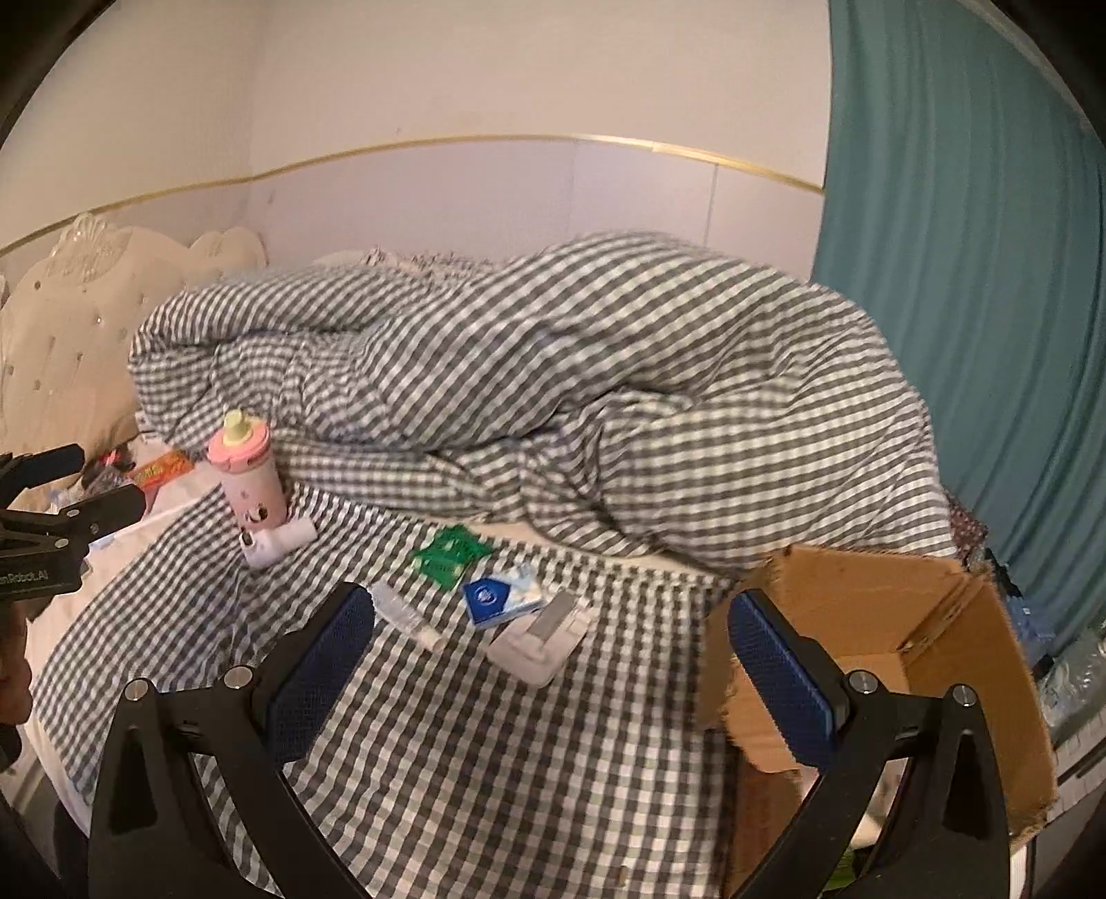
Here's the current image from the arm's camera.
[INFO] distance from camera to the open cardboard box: 12.5 in.
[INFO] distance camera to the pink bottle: 16.0 in.
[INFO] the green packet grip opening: 2.8 in.
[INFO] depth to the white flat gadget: 14.4 in.
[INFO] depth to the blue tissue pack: 15.4 in.
